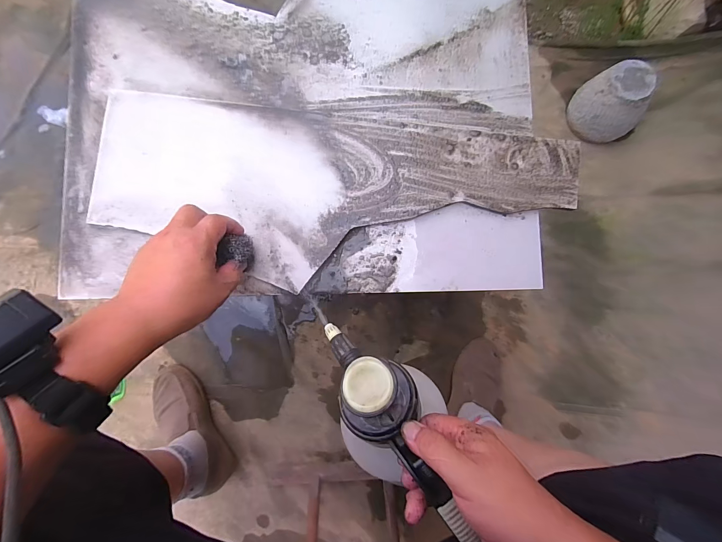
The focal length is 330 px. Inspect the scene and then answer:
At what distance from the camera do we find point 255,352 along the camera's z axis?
2.269ft

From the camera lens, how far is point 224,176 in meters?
0.407

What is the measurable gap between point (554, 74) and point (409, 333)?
69.3cm

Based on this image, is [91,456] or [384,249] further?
[384,249]

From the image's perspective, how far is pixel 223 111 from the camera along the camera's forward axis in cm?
40.8

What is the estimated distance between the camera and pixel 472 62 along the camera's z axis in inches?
17.00

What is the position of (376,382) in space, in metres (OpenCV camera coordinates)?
(0.011, 0.080, 0.235)

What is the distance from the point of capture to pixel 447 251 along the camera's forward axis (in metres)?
0.411

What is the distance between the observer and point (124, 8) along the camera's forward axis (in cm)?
42.5

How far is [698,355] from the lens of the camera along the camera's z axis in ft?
2.306

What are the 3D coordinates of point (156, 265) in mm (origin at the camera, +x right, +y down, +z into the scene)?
(-177, -5, 282)

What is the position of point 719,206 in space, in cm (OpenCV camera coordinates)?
(73.5, -13.3, 66.7)

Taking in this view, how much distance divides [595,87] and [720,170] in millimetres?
301

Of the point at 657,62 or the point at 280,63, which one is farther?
the point at 657,62

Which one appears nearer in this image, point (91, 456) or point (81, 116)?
point (91, 456)

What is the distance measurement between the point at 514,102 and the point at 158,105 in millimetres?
454

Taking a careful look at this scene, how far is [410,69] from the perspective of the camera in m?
0.426

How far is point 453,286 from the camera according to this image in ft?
1.342

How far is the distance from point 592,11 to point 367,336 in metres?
0.917

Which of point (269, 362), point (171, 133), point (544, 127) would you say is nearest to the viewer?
point (171, 133)

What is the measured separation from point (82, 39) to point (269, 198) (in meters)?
0.321

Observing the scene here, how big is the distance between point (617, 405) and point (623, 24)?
834 millimetres

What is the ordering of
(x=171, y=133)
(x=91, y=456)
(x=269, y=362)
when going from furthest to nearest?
(x=269, y=362) > (x=171, y=133) > (x=91, y=456)
